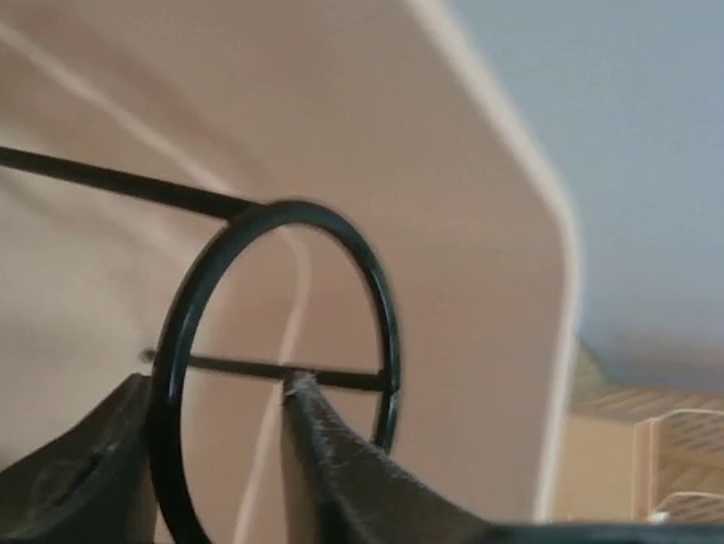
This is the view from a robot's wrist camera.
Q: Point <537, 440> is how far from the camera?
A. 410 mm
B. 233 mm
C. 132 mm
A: B. 233 mm
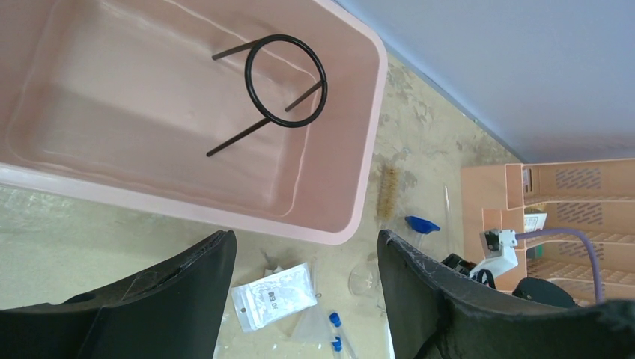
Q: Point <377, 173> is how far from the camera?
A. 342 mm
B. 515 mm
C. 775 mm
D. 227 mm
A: B. 515 mm
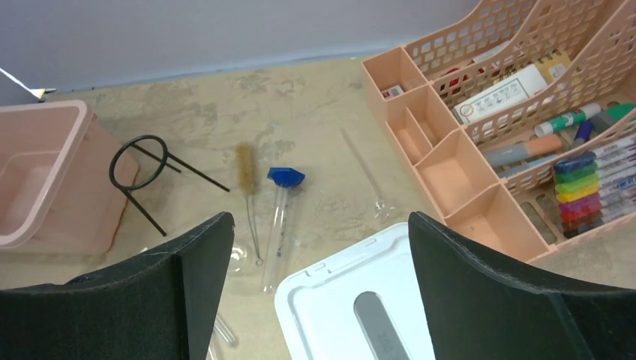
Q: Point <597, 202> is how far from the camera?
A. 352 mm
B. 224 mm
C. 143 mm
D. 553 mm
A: A. 352 mm
